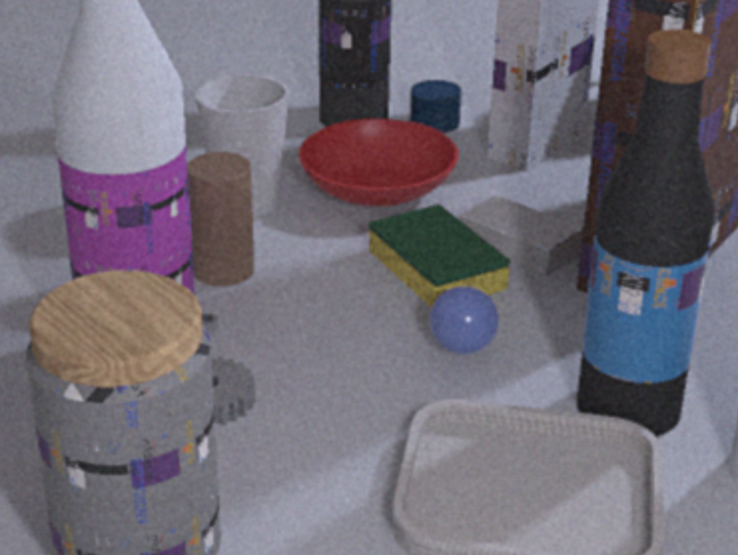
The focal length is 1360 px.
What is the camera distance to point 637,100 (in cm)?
85.3

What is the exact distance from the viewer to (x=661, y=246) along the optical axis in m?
0.738

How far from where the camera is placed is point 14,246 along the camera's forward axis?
0.982m

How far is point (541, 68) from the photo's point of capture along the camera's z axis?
1.055 metres

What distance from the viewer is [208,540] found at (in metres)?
0.687

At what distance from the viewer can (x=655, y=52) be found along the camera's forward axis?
0.705 metres

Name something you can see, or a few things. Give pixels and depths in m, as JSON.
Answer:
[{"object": "cup", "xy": [248, 128], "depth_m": 0.976}, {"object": "cylinder", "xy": [222, 218], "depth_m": 0.910}, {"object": "bowl", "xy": [377, 160], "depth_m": 1.093}]

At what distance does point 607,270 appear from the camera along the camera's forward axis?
76.1 cm

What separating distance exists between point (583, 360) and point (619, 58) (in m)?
0.187

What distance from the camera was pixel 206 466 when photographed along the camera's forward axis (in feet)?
2.180

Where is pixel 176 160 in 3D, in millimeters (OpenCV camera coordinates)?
(-111, -67, 777)

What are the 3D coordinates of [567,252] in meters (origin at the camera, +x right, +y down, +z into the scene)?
(0.136, -0.017, 0.965)
